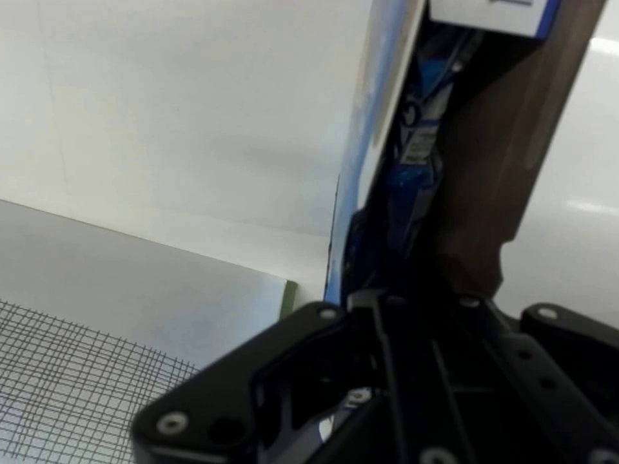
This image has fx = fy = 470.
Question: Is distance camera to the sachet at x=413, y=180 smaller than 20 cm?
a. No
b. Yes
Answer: b

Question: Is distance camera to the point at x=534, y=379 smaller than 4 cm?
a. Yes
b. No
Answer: b

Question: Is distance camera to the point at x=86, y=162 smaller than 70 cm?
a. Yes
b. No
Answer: a

